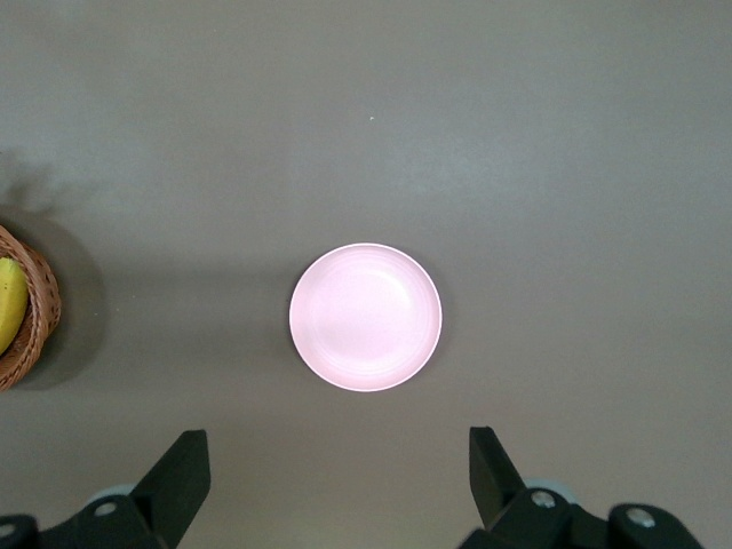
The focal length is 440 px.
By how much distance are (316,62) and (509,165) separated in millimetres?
277

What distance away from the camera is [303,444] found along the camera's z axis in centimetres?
62.4

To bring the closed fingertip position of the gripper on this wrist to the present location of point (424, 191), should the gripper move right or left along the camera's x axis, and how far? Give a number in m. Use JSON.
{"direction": "right", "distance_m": 0.083}

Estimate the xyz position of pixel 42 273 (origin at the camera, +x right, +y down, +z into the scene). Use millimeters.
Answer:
(-413, -3, 555)

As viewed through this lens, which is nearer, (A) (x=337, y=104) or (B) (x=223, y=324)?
(A) (x=337, y=104)

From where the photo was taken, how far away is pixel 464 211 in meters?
0.576

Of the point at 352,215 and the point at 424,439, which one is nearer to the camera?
the point at 352,215

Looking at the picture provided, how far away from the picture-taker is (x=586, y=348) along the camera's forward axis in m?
0.599

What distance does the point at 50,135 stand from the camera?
1.864 feet

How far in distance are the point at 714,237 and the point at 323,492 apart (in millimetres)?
637

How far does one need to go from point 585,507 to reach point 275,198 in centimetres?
61.7

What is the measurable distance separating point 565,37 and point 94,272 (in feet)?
2.240

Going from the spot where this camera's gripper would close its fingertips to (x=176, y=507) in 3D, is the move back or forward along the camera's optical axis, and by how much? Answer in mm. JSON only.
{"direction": "back", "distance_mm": 41}

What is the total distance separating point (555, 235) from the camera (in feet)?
1.898

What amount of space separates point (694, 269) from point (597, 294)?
0.433ft

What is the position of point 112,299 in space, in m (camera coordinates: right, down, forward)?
(-0.349, 0.031, 0.598)

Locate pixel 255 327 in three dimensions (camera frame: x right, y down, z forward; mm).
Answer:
(-154, 70, 601)

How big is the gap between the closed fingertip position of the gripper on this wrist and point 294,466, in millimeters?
520

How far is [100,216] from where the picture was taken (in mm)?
582

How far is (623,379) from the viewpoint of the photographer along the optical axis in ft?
1.986

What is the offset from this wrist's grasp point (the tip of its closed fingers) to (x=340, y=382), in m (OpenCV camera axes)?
(-0.027, 0.082, 0.429)

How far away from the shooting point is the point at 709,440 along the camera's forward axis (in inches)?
24.27

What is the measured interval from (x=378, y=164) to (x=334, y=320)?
212mm

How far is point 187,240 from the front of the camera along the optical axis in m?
0.586
